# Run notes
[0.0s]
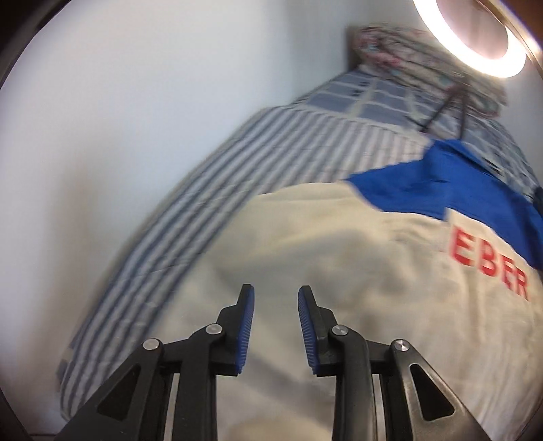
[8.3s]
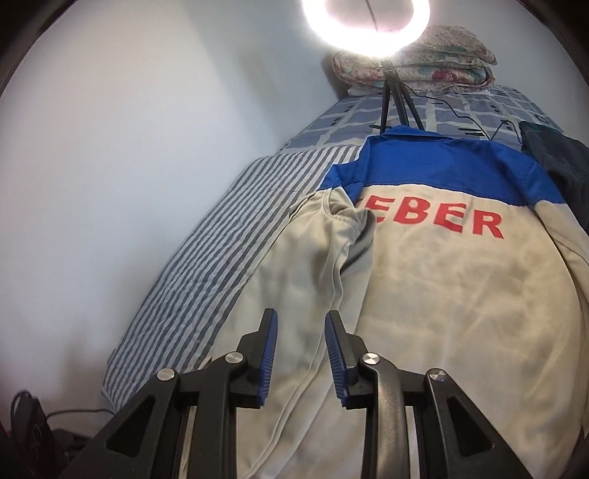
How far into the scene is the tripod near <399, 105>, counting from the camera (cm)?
roughly 37.1 centimetres
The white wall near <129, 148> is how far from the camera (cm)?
roughly 33.5 centimetres
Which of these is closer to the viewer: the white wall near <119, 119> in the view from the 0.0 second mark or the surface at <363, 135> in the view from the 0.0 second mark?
the white wall near <119, 119> in the view from the 0.0 second mark
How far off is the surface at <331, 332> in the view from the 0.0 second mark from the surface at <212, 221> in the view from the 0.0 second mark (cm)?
roughly 19.1 centimetres
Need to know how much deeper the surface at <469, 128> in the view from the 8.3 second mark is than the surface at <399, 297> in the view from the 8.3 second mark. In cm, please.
roughly 19.2 centimetres
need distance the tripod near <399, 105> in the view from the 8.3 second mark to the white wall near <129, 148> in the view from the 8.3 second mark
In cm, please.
roughly 57.8 centimetres
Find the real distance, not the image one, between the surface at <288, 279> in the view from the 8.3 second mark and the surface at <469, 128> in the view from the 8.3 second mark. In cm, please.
roughly 59.7 centimetres
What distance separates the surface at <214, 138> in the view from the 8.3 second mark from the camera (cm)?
roughly 49.5 centimetres
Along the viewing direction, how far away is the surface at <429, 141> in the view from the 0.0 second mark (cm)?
roughly 31.2 centimetres
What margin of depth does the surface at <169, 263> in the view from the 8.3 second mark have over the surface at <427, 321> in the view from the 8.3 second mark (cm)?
roughly 28.1 centimetres
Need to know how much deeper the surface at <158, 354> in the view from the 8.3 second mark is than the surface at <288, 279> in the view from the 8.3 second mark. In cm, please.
roughly 4.1 centimetres
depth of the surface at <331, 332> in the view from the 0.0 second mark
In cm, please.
roughly 7.3 centimetres
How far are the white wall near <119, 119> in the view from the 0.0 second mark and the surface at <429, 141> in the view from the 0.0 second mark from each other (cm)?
roughly 53.1 centimetres
